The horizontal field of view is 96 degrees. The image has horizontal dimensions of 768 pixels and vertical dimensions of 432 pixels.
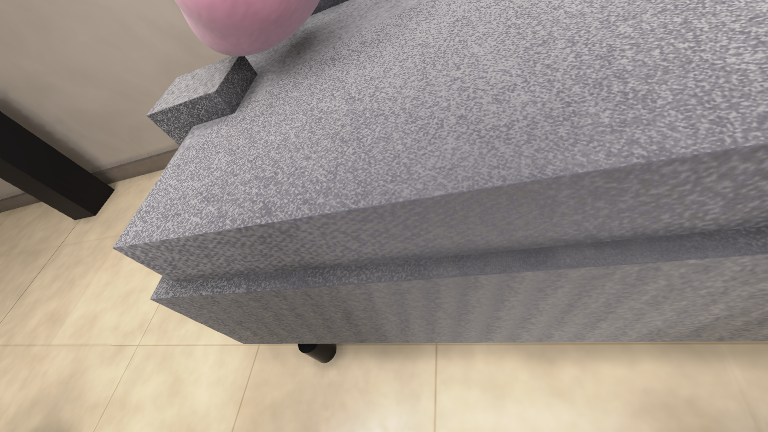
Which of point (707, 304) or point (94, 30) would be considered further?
point (94, 30)

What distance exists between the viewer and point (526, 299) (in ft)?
1.740

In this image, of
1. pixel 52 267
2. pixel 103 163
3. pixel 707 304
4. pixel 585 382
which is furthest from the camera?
pixel 103 163

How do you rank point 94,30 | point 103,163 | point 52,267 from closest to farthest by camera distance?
point 94,30, point 52,267, point 103,163

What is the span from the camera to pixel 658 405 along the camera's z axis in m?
0.696

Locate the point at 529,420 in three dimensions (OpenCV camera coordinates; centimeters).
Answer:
(31.9, 44.8, 75.9)

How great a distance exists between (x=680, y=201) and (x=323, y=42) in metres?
0.768

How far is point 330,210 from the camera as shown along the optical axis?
468 millimetres

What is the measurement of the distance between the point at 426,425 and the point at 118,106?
2.187 m

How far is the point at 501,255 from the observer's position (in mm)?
490

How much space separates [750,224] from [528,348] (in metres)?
0.553

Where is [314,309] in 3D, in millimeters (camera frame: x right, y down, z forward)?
(-134, 180, 667)

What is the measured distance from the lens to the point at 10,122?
74.44 inches

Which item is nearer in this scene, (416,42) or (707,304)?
(707,304)

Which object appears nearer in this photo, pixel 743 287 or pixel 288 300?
pixel 743 287

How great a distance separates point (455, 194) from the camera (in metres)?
0.406

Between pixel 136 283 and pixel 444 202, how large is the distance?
173.8 centimetres

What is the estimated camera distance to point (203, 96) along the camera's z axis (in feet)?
2.473

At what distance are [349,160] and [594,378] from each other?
2.355 feet

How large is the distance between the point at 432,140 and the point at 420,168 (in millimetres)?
52

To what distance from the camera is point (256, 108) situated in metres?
0.753

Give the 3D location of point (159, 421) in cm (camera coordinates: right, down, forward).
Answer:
(-72.2, 66.1, 111.5)

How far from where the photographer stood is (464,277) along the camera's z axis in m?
0.495
